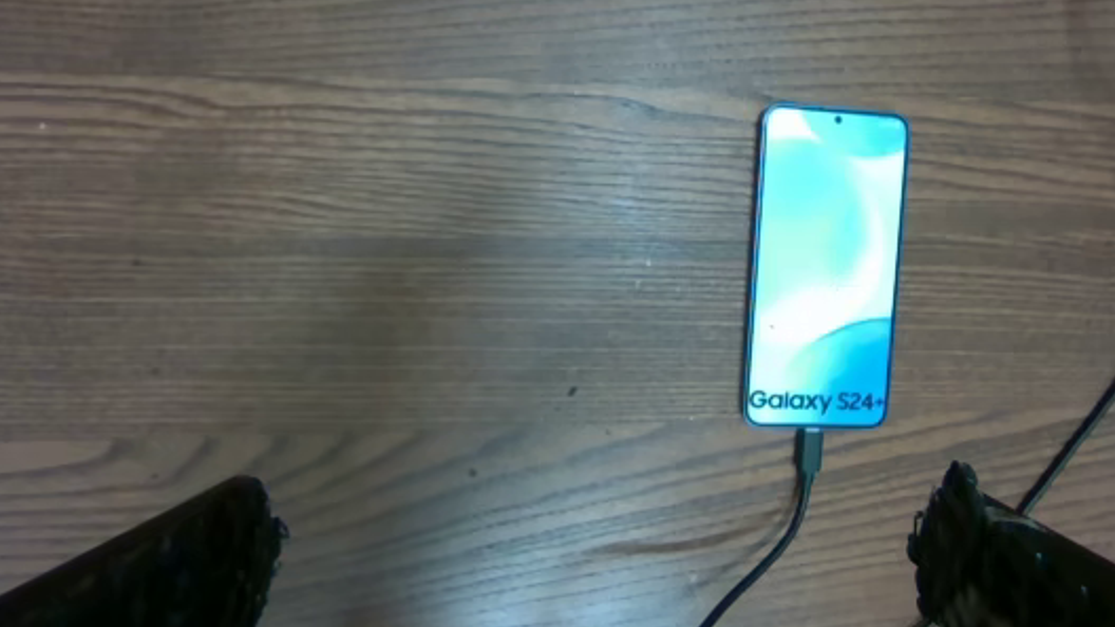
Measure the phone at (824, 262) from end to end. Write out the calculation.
Physical size: about 15.7 cm
Endpoints: (811, 427), (837, 109)
Size in the image = sqrt((837 - 811)^2 + (427 - 109)^2) = 319 px
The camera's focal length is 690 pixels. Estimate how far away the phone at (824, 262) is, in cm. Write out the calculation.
Distance from the camera = focal length * physical size / size in the image = 690 * 15.7 / 319 = 34.0 cm
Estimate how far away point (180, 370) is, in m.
0.31
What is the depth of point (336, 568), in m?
0.33
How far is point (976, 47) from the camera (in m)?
0.35
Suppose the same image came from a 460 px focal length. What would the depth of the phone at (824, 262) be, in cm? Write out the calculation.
Distance from the camera = focal length * physical size / size in the image = 460 * 15.7 / 319 = 22.6 cm
